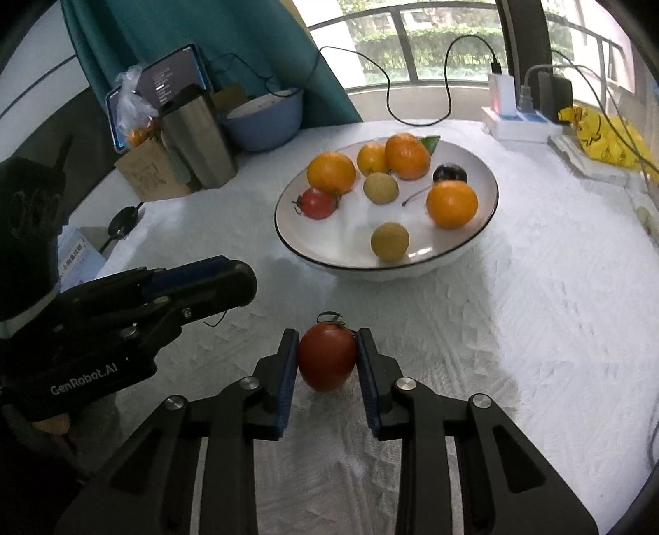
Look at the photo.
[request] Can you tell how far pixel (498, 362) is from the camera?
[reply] 0.103 meters
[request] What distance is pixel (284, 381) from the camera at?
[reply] 0.082 meters
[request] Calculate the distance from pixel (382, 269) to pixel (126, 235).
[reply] 0.517 meters
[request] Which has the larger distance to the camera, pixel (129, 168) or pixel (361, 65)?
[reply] Pixel (361, 65)
